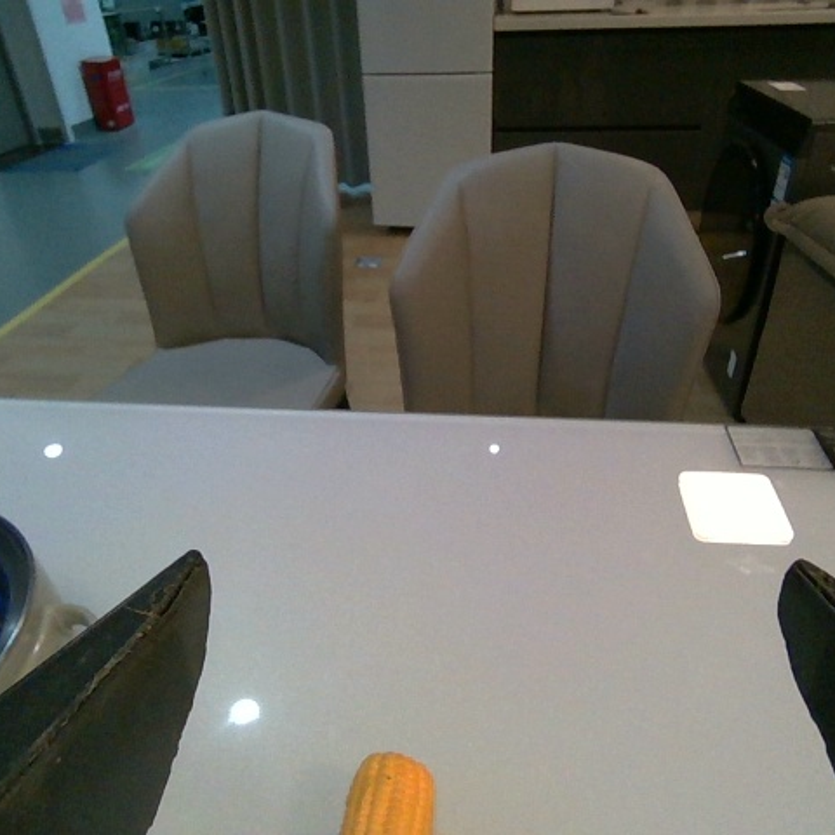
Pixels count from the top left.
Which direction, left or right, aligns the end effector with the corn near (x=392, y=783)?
left
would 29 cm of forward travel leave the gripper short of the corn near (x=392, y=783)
No
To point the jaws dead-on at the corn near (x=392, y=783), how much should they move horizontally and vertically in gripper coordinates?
Left 3.2 cm and down 28.0 cm
